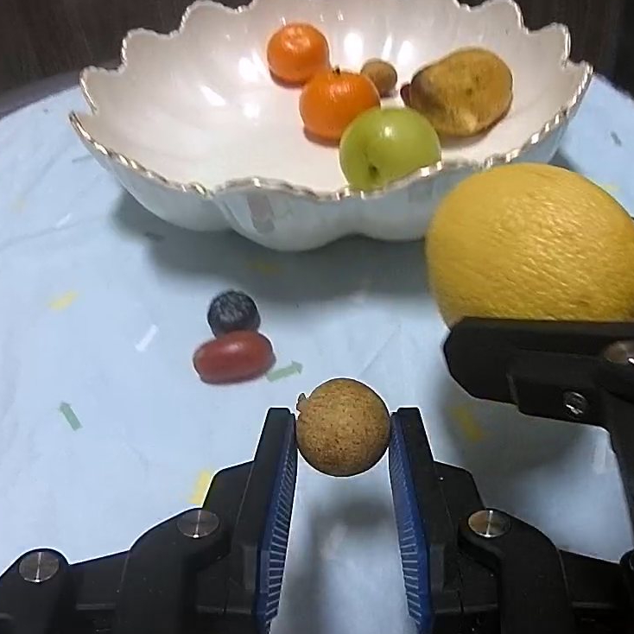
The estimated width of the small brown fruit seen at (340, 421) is 0.02m.
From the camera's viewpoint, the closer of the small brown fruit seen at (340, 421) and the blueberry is the small brown fruit.
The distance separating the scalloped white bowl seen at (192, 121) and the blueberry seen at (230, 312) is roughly 0.17m.
